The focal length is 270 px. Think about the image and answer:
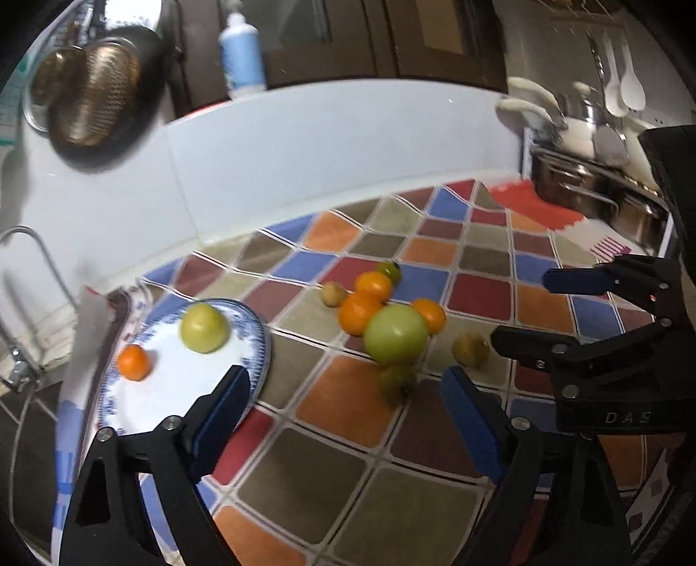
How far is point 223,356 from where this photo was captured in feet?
0.779

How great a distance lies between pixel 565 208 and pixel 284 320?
609mm

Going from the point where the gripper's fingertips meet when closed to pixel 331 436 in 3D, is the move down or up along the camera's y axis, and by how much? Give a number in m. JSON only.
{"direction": "down", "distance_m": 0.063}

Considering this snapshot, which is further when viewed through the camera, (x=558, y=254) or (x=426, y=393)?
(x=558, y=254)

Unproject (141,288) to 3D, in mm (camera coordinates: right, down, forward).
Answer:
(-329, -13, 341)

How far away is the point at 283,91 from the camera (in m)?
0.297

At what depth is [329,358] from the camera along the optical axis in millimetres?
227

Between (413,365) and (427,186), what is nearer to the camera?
(413,365)

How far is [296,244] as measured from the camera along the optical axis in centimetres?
39.8

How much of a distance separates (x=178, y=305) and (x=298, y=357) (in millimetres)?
223

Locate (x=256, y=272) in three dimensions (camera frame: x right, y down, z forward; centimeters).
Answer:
(-12.6, -3.4, 36.5)

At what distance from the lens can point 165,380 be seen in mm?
220

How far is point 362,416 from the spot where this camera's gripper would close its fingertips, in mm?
72

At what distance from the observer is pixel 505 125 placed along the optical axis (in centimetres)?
44.0

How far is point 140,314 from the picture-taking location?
329mm

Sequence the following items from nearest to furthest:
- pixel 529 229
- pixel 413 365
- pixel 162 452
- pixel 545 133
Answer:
pixel 162 452, pixel 413 365, pixel 529 229, pixel 545 133

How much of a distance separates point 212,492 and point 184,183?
38.6cm

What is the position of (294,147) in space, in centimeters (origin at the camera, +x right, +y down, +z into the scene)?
(-7.7, -22.4, 35.4)

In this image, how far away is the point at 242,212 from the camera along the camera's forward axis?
38.1 cm

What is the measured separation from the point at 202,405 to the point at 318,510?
0.112m

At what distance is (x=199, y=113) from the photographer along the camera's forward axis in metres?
0.270

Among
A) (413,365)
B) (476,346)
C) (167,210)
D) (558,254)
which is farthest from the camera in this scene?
(167,210)

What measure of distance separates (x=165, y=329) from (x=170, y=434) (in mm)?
278

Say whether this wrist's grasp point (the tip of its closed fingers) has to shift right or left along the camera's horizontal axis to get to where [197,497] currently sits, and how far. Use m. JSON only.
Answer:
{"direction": "left", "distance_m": 0.033}

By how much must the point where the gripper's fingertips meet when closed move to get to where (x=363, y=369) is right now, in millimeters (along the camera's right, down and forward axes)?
(15, 25, 83)

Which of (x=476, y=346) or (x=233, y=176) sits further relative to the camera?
(x=233, y=176)

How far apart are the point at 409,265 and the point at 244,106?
32.5 centimetres
